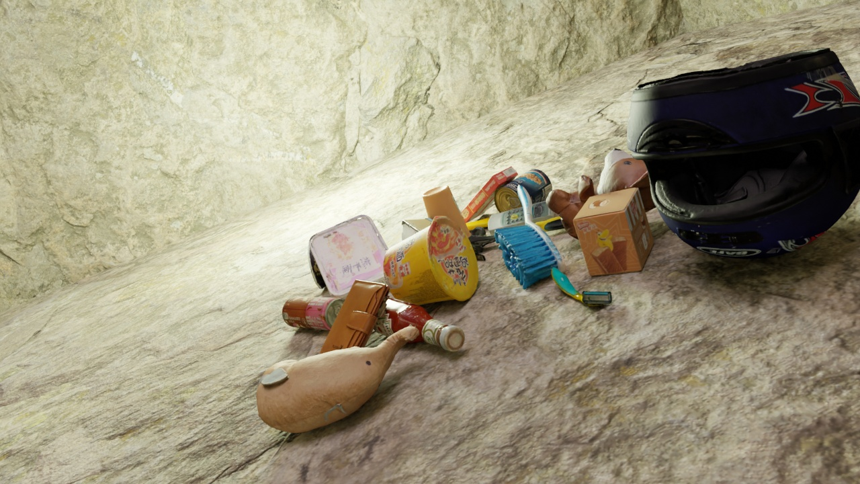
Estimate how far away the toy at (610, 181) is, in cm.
99.0
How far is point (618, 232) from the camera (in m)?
0.868
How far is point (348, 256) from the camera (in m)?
1.184
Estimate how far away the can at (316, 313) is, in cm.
110.6
